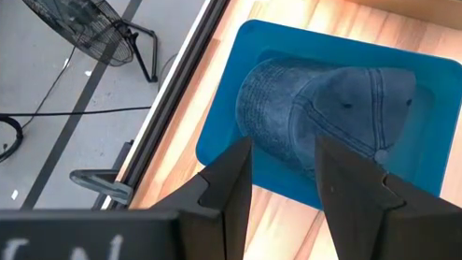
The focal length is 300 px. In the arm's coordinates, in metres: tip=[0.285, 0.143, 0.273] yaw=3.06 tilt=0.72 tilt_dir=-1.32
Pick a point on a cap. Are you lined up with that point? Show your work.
Cap: at (329, 110)
Going straight down, the gripper lands at: (330, 186)
Error right in the picture ≈ 0.009 m
Error up in the picture ≈ 0.065 m
Picture right, in the arm's axes = (cos(yaw), sin(yaw)) = (cos(3.06), sin(3.06)) = (-0.997, 0.082)
Picture up, in the arm's axes = (-sin(yaw), cos(yaw)) = (-0.082, -0.997)
Move = error right × picture right + error up × picture up = 0.009 × (-0.997, 0.082) + 0.065 × (-0.082, -0.997) = (-0.014, -0.064) m
New position = tip + move = (0.285, 0.143) + (-0.014, -0.064) = (0.271, 0.079) m
Length of the move = √((-0.014)² + (-0.064)²) = 0.066 m
Lined up (within 0.02 m)? 0.066 ≥ 0.02, so no
